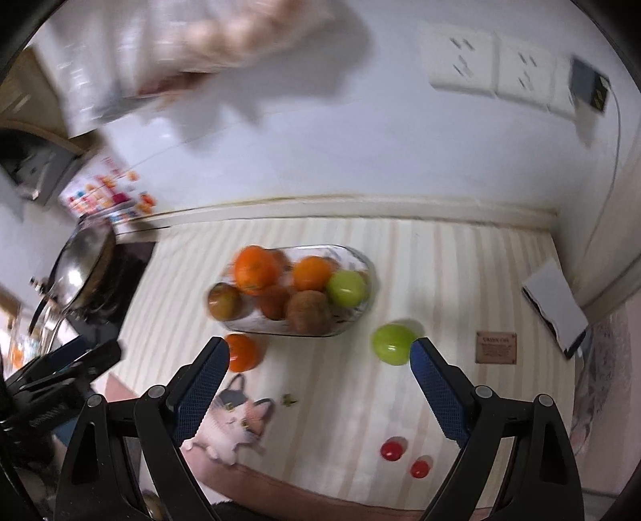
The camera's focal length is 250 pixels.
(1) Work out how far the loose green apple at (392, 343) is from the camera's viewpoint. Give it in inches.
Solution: approx. 11.7 inches
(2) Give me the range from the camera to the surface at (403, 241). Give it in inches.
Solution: approx. 16.4 inches
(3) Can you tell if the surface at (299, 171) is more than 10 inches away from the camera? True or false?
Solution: true
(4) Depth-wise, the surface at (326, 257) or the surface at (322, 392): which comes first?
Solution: the surface at (322, 392)
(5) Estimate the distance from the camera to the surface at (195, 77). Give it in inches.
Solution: approx. 8.2 inches
